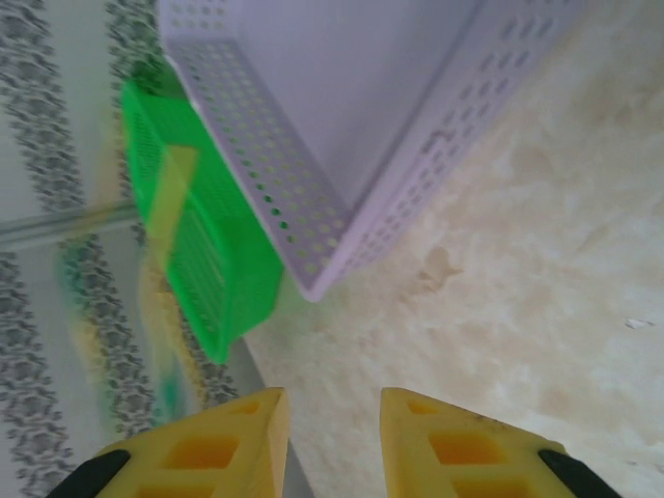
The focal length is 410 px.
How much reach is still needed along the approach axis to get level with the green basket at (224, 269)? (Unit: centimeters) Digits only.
29.7
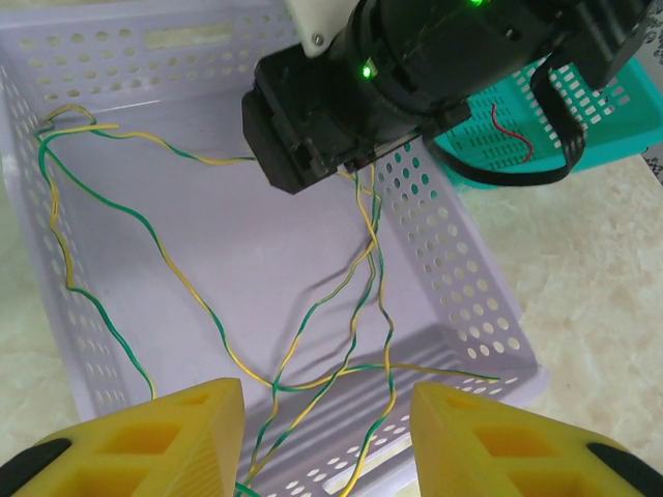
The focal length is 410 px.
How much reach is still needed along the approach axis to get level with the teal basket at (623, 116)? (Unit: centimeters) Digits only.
32.6
